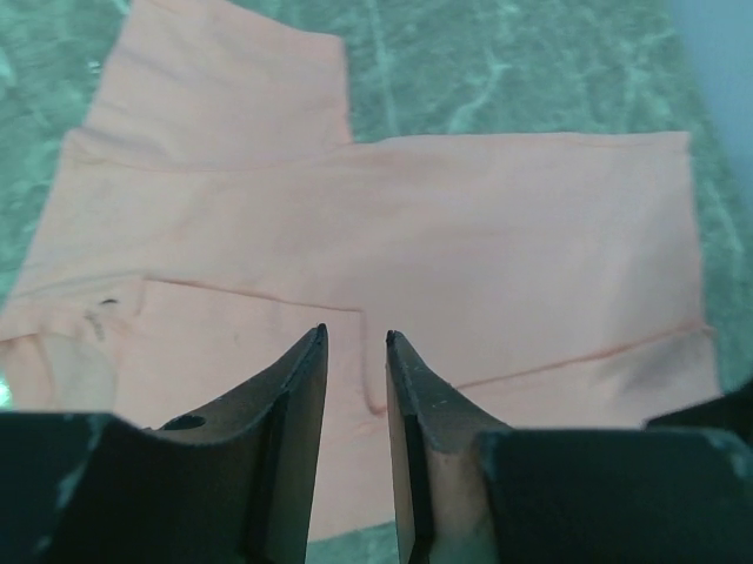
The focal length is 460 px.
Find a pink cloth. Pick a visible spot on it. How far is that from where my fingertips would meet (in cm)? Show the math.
Where the fingertips would meet: at (356, 339), depth ≈ 14.9 cm
Pink cloth: at (220, 222), depth ≈ 37.9 cm
Ahead = object depth - fingertip depth = 37.9 - 14.9 = 23.0 cm
Right of the fingertips ≈ -12.1 cm
Down from the fingertips ≈ -6.9 cm
Straight-line distance = √(ahead² + right² + down²) = √(23.0² + (-12.1)² + (-6.9)²) = 26.9 cm
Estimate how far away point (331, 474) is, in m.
0.39
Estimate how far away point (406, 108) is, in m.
0.43
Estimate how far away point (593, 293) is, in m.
0.48
